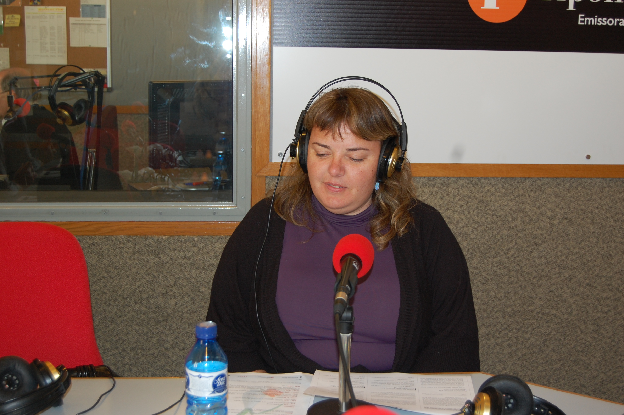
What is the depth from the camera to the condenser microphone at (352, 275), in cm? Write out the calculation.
Opposite edges: (372, 246), (333, 310)
Real size across the view: about 12.6 cm
Size in pixels = sqrt((372 - 333)^2 + (310 - 246)^2) = 75 px
Focal length: about 900 px
Distance from the camera = focal length * real size / size in pixels = 900 * 12.6 / 75 = 151.2 cm
